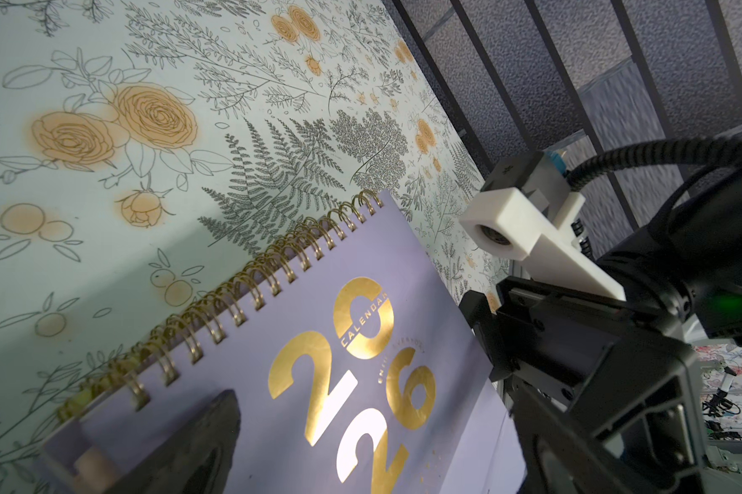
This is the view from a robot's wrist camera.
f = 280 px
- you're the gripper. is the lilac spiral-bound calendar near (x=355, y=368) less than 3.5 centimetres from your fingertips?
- no
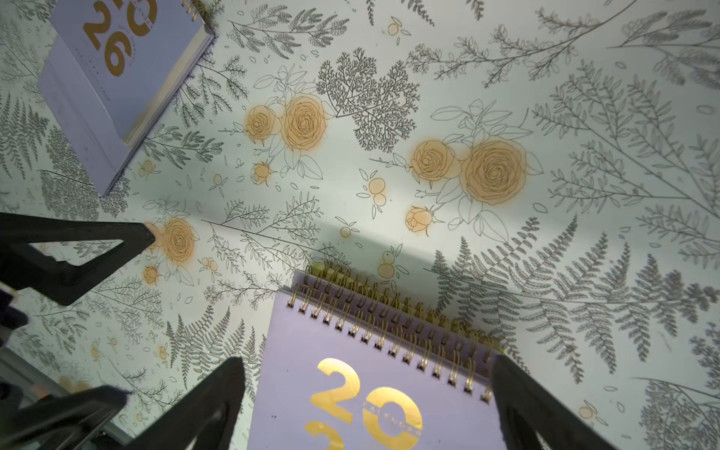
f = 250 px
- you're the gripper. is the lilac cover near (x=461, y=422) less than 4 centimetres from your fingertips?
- no
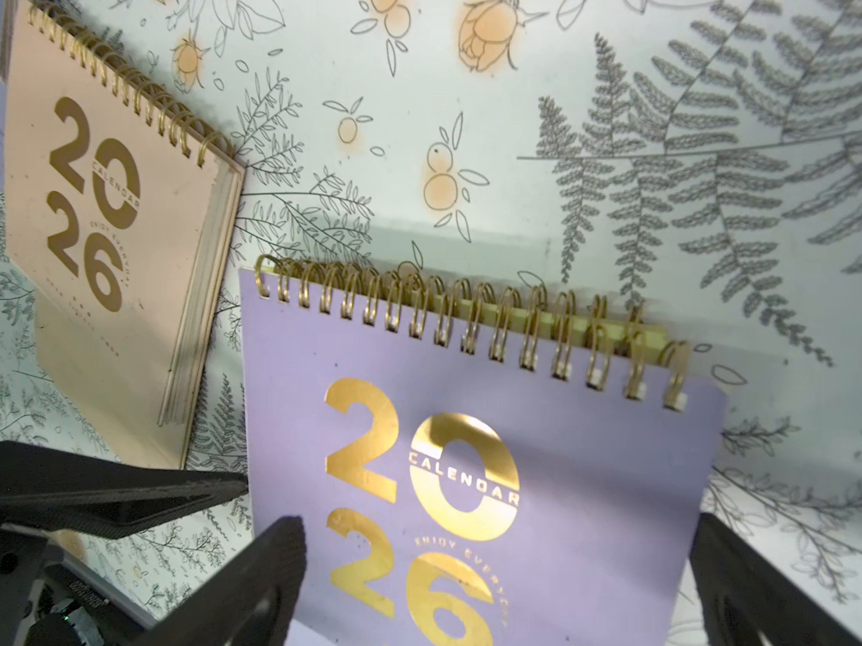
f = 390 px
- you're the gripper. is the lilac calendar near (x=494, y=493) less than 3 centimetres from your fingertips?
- yes
